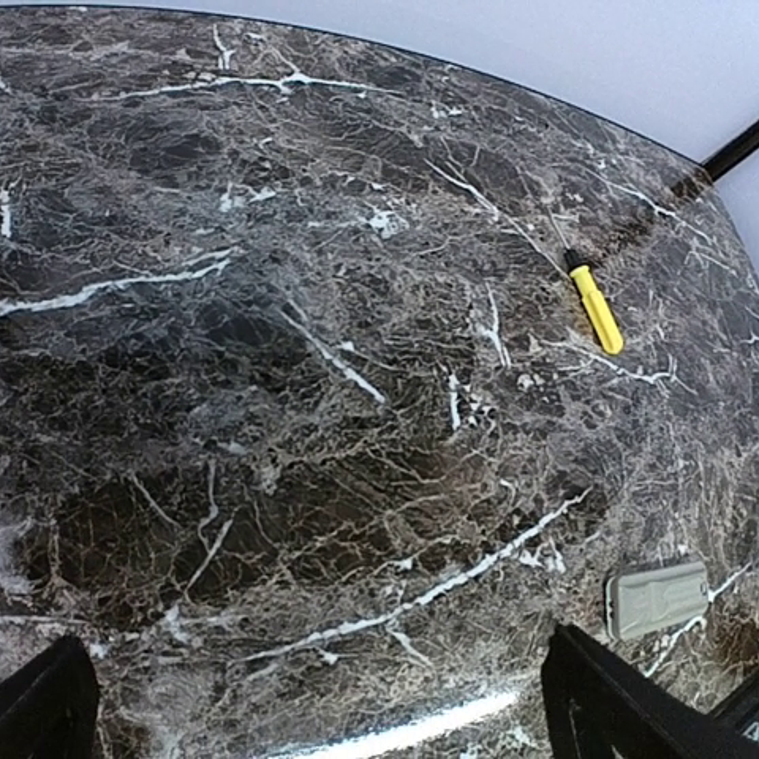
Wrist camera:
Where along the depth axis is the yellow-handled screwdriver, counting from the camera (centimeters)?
Roughly 42.6 cm.
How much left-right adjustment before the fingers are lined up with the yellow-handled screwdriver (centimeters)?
24.5 cm right.
